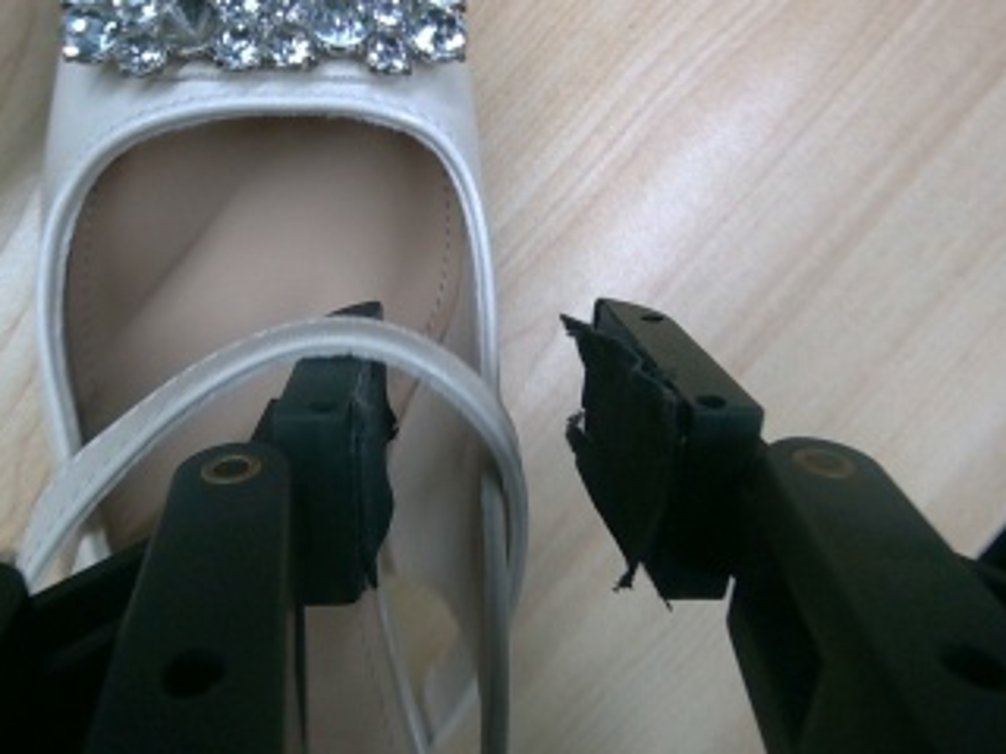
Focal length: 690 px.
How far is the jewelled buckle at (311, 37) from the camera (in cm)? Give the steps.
True span ≈ 5.4 cm
Opposite edges: (64, 37), (463, 37)
Span in pixels = 463 - 64 = 399 px
Distance from the camera = focal length · true span / span in pixels = 690 · 5.4 / 399 = 9.3 cm
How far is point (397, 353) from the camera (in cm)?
10.0
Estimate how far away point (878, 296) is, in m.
0.160
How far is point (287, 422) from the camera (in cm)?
8.0
